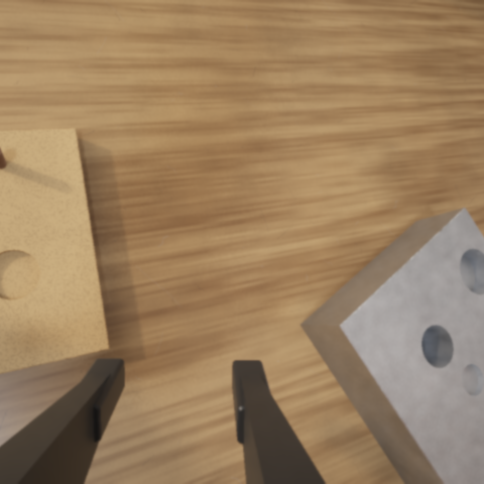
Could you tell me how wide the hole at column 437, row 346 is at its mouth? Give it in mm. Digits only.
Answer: 22
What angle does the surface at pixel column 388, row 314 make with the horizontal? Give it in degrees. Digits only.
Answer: 0
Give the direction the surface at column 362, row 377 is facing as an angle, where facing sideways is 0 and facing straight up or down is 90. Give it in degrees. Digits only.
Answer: 0
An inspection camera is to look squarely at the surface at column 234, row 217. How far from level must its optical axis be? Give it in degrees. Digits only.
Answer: 90
